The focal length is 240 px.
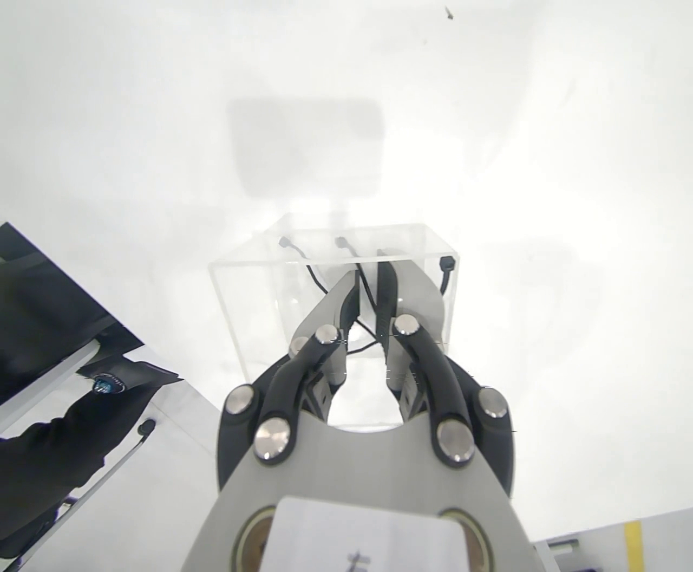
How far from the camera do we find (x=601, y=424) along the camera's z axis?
18.4 cm

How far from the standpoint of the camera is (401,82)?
0.101m

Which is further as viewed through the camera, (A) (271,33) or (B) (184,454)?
(B) (184,454)

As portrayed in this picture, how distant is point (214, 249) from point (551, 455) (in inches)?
11.74

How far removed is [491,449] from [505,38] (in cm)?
14.2

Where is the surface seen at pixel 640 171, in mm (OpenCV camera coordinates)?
(128, -45, 113)

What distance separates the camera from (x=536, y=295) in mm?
141

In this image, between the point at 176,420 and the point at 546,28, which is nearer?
the point at 546,28

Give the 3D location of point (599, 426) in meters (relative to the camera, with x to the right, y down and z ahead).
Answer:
(0.178, 0.122, 0.185)

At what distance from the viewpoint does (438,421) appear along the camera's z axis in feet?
0.199

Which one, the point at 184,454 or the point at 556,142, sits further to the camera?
the point at 184,454

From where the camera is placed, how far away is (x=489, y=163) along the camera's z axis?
0.113m

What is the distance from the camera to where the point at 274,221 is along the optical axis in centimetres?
12.6

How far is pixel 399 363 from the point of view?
8.6 centimetres

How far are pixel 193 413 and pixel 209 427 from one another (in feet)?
0.363

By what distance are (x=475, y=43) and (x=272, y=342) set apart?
0.186 metres

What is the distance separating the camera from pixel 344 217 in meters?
0.125
